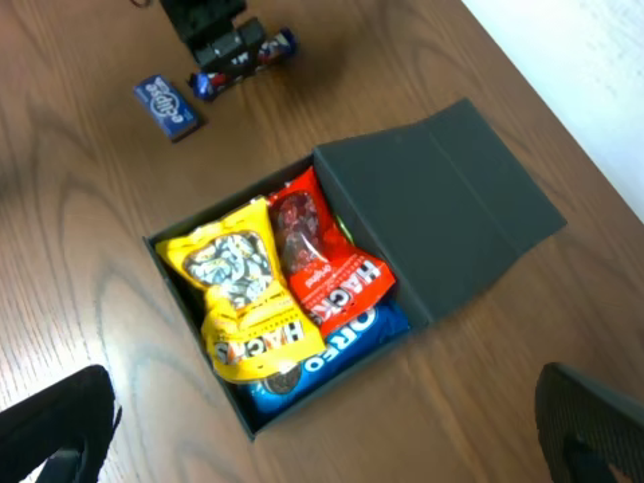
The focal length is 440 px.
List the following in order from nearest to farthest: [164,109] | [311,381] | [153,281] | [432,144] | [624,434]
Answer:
[624,434], [311,381], [153,281], [164,109], [432,144]

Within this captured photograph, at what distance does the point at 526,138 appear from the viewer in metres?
0.551

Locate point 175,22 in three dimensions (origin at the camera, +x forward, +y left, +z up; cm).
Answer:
(37.0, 12.6, 18.9)

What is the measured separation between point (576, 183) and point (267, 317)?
1.365 feet

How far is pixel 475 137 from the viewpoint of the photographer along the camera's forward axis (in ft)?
1.777

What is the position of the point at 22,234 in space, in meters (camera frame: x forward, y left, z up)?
(0.457, 0.319, 0.008)

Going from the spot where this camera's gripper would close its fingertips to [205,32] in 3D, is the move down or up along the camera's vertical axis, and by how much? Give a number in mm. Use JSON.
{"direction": "up", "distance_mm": 214}

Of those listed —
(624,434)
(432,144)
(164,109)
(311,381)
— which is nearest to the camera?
(624,434)

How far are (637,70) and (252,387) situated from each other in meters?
0.517

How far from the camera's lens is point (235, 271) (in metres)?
0.405

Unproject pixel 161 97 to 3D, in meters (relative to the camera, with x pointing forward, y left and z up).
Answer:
(0.494, 0.184, 0.165)

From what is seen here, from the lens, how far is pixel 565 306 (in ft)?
1.600

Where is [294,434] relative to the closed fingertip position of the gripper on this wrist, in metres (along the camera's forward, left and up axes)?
(0.328, 0.026, -0.153)

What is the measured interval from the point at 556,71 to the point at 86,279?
0.605 meters

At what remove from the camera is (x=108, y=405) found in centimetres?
9.6

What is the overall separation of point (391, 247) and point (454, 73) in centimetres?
30.2

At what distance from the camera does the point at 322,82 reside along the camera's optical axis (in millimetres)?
548

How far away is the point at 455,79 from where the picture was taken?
568mm

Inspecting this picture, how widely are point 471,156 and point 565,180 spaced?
122 mm

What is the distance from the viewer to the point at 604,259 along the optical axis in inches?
20.06

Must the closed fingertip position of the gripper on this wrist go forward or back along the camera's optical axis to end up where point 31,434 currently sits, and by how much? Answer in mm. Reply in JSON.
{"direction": "back", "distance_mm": 23}

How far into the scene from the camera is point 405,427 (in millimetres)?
434

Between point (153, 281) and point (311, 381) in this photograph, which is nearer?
point (311, 381)

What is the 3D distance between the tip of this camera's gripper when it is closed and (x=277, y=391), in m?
0.310

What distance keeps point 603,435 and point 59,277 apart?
1.617 feet

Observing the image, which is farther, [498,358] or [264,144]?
[264,144]
